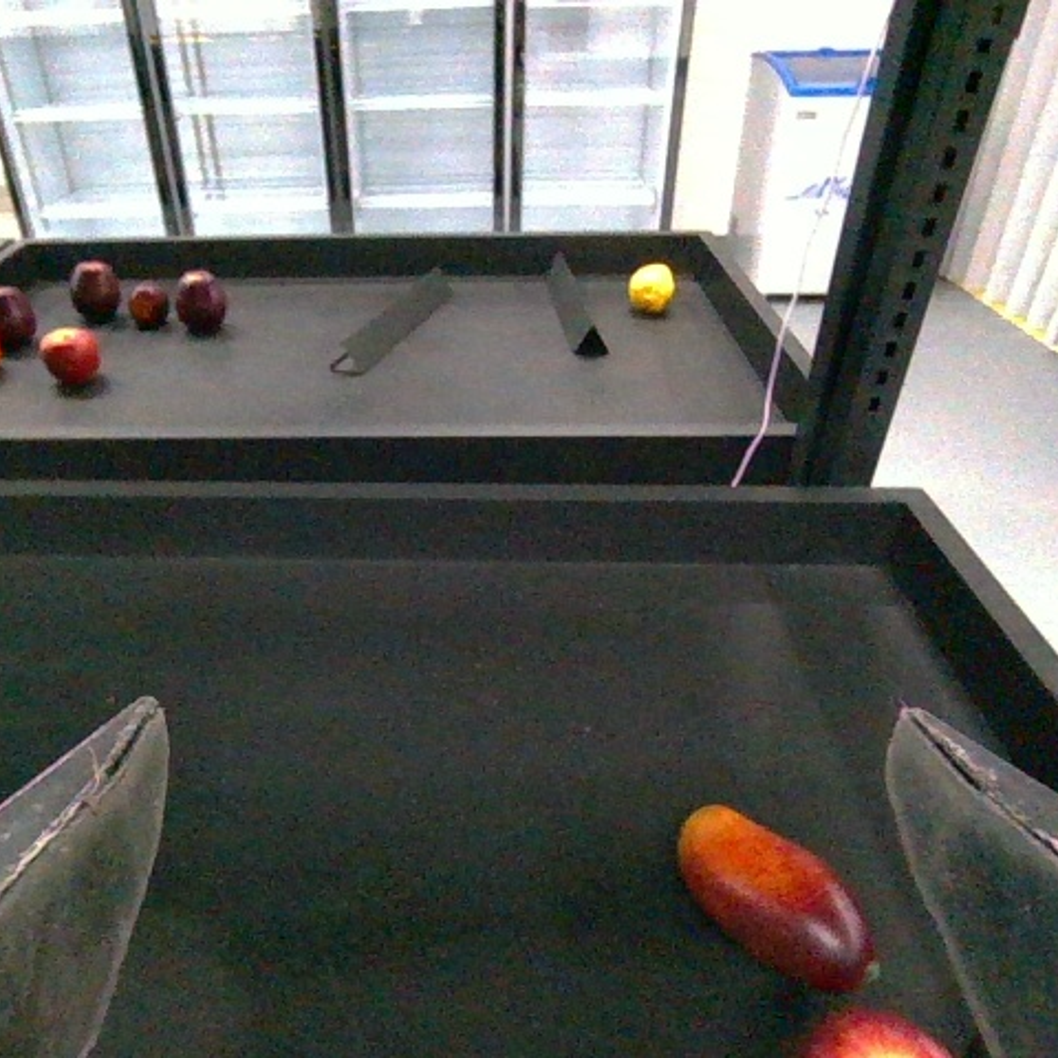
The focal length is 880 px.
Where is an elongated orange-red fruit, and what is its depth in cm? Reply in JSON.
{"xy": [774, 893], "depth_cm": 48.0}
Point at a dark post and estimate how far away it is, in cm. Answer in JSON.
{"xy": [895, 221], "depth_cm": 69.1}
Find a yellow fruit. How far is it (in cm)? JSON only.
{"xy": [651, 289], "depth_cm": 134.6}
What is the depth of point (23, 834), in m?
0.075
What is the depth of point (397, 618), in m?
0.770
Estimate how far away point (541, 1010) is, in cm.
47.5
